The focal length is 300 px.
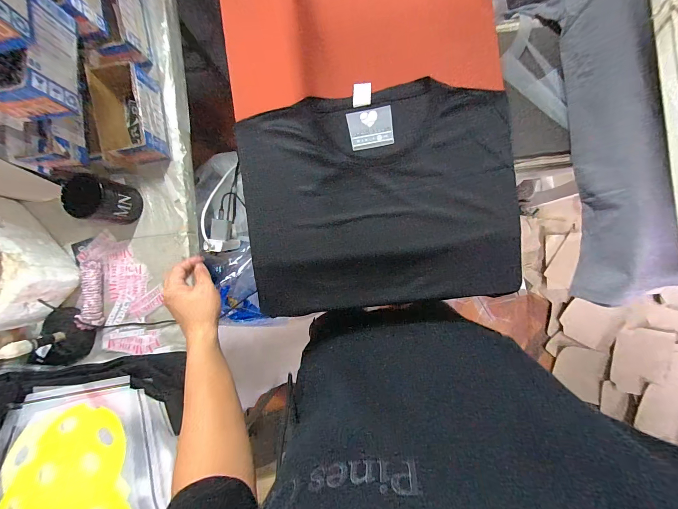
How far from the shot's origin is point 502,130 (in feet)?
1.43

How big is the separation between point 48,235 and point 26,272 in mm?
126

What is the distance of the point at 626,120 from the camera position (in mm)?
421

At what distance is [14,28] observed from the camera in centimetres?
36.0

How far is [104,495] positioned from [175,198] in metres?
0.52

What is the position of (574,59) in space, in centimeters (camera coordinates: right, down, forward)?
(37.5, -31.1, 48.2)

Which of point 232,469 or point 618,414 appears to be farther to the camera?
point 618,414

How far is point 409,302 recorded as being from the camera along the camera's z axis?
0.51m

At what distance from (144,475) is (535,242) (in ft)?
4.82

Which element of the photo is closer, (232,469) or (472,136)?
(232,469)

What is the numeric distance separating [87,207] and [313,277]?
43.3 cm

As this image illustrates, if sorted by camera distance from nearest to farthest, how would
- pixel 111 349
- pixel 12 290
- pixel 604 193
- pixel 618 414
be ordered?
pixel 604 193
pixel 12 290
pixel 111 349
pixel 618 414

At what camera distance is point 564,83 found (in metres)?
0.50

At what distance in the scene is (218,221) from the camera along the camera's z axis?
2.359 feet

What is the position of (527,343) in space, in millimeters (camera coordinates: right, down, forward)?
(816, 383, 1307)

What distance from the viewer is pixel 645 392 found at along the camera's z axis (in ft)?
4.21

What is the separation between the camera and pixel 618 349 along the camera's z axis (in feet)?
4.28

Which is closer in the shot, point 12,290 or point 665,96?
point 665,96

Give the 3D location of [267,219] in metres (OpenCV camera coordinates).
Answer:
(-0.110, -0.054, 0.470)

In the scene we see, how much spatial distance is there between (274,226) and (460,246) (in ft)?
0.96

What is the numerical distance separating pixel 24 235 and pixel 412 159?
2.427ft

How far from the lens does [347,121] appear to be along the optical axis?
448mm

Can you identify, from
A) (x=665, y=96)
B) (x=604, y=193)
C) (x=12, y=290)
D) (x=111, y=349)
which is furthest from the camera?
(x=111, y=349)
